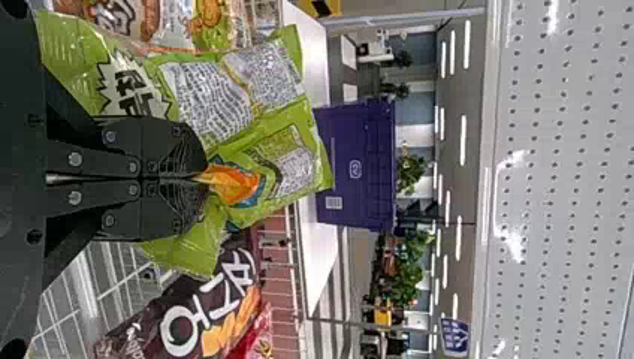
> From the camera, how far is the surface at (419, 262) in metres? Just the number.
8.20
> What's the distance from my viewpoint to the surface at (556, 210) in metres? Just the number.
0.39
> What is the depth value of the surface at (402, 196) in metres? Just the number.
7.96
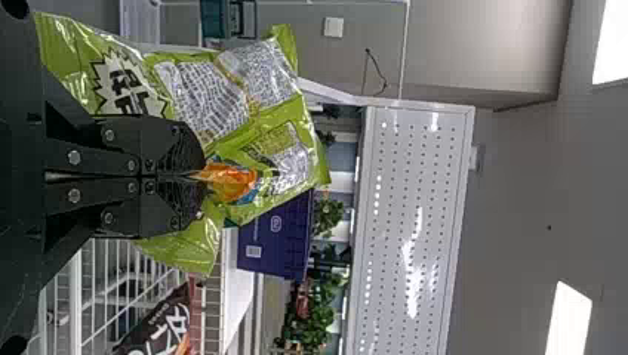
> From the camera, how far is the surface at (302, 213) in metres? Just the number.
1.44
> What's the distance from my viewpoint to the surface at (348, 79) in metres? Just the number.
2.17
> What is the depth value of the surface at (274, 21) in metres? Just the number.
2.13
